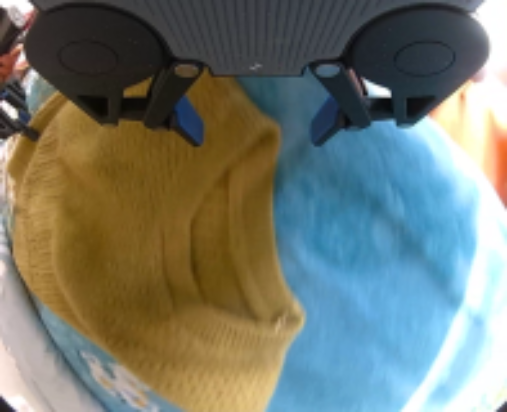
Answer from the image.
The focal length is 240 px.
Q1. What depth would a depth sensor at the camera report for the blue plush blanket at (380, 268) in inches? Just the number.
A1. 6.4

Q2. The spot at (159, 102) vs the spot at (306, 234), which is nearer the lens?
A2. spot at (159, 102)

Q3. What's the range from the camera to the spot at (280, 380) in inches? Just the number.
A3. 6.9

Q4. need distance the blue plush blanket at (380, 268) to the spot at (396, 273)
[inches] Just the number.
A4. 0.6

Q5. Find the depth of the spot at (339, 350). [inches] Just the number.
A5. 6.5

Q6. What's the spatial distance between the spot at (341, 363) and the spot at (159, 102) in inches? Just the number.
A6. 9.1

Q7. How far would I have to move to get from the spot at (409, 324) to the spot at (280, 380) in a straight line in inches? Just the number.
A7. 5.2

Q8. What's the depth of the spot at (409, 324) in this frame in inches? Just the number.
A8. 5.9

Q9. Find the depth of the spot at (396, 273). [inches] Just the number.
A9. 6.3

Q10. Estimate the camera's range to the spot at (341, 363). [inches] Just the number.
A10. 6.4

